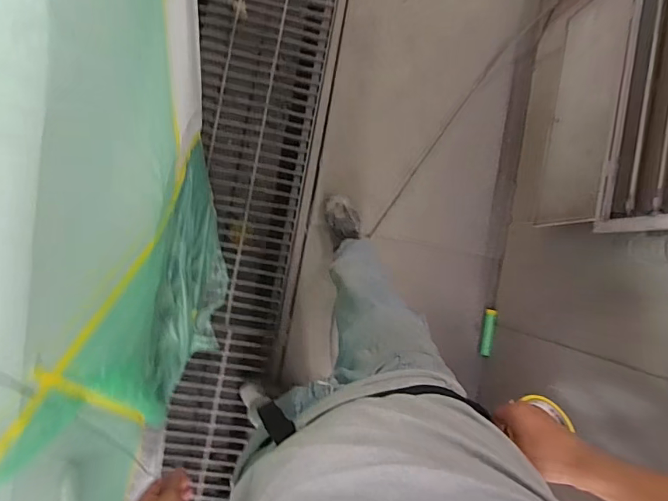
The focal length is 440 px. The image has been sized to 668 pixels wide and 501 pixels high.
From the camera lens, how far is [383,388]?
0.573m

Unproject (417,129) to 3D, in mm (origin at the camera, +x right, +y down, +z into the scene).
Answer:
(282, -405, 1470)

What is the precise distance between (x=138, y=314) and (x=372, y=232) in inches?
35.16

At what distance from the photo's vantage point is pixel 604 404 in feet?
3.367

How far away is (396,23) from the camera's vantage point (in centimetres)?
148.3

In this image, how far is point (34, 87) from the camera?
1.632ft

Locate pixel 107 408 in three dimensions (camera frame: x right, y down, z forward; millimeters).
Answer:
(-330, 230, 643)

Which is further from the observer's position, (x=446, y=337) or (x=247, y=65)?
(x=247, y=65)

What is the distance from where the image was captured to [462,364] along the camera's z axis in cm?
147.5

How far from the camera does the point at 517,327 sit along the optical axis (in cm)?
139.1

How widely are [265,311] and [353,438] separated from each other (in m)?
1.066

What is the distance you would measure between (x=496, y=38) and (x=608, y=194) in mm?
816

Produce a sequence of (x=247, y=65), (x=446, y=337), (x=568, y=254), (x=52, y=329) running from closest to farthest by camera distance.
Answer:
(x=52, y=329)
(x=568, y=254)
(x=446, y=337)
(x=247, y=65)

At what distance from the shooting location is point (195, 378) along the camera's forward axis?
1.623 meters

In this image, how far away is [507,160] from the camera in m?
1.573

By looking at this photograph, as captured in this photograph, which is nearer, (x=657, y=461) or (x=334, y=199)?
(x=657, y=461)

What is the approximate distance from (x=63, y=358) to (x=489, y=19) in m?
1.614

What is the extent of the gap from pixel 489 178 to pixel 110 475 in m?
1.372

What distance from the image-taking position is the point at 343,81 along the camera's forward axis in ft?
4.855

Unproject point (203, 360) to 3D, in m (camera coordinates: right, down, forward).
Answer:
(-0.485, 0.410, 1.641)

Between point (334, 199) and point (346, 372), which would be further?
point (334, 199)

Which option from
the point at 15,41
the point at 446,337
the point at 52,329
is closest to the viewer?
the point at 15,41

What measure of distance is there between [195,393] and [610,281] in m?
1.391
